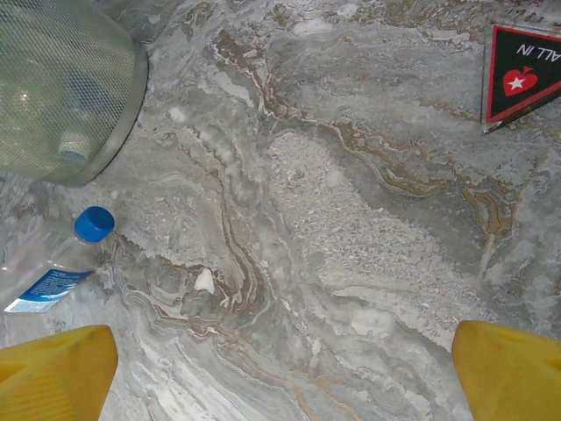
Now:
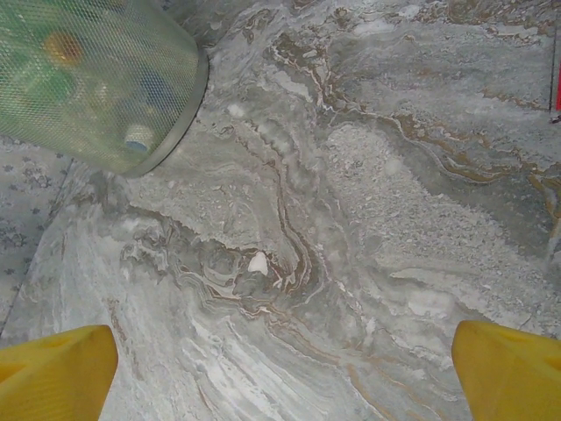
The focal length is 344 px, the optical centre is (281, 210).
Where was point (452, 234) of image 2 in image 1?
[392, 250]
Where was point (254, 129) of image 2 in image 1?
[196, 135]
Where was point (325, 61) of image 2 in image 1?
[265, 62]
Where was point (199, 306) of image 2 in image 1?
[147, 327]
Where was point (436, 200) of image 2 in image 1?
[376, 214]
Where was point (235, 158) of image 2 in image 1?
[178, 167]
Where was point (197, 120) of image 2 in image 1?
[138, 124]
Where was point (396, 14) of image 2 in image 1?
[335, 13]
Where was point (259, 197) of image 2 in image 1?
[203, 210]
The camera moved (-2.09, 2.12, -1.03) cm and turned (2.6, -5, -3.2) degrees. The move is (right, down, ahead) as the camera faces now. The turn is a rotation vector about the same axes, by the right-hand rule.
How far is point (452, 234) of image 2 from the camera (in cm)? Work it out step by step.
Match in image 1: (392, 250)
Lens distortion: small
Without the rotation = (392, 250) rotated by (-2.6, 5, 3.2) degrees = (424, 275)
Disparity in y = 275 - 234 = 41 px
Pixels from centre = 275 - 210 = 65 px
Depth = (focal length * move down - pixels from centre * move ahead) / disparity = (344 * 2.12 - 65 * (-1.03)) / 41 = (729.28 - (-66.95)) / 41 = 796.23 / 41 = 19.4 cm
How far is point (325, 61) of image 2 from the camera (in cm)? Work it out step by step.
Match in image 1: (265, 62)
Lens distortion: small
Without the rotation = (265, 62) rotated by (-2.6, 5, 3.2) degrees = (303, 80)
Disparity in x = 303 - 325 = -22 px
Pixels from centre = 303 - 281 = 22 px
Depth = (focal length * move right - pixels from centre * move ahead) / disparity = (344 * (-2.09) - 22 * (-1.03)) / (-22) = (-718.96 - (-22.66)) / (-22) = -696.3 / (-22) = 31.6 cm
